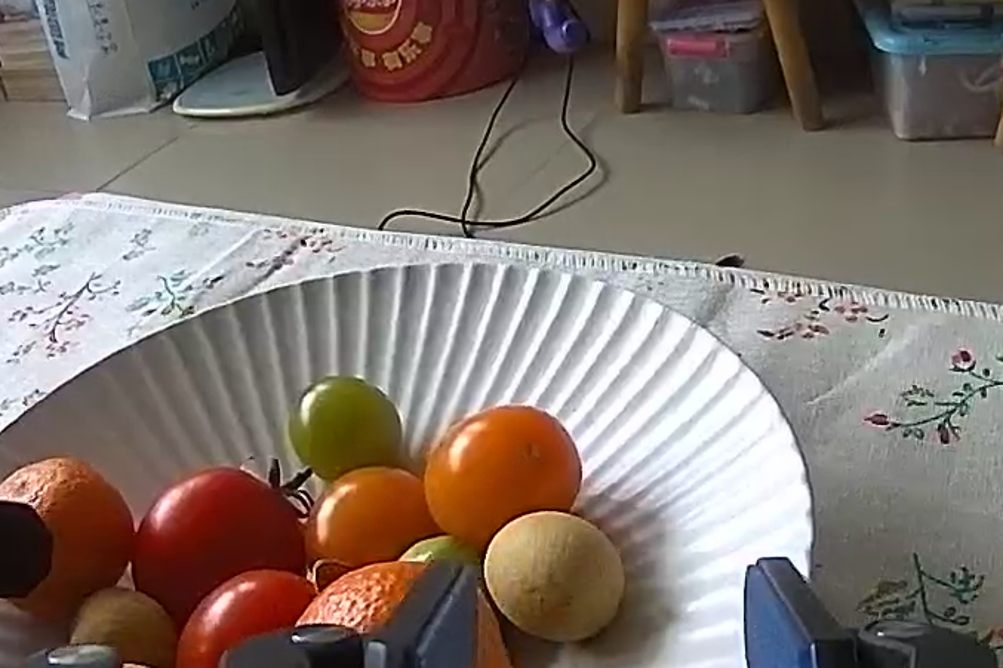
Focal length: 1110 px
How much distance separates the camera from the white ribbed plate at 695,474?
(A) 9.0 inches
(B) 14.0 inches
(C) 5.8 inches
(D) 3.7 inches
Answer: A
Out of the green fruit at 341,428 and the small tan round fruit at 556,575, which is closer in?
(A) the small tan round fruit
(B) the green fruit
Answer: A
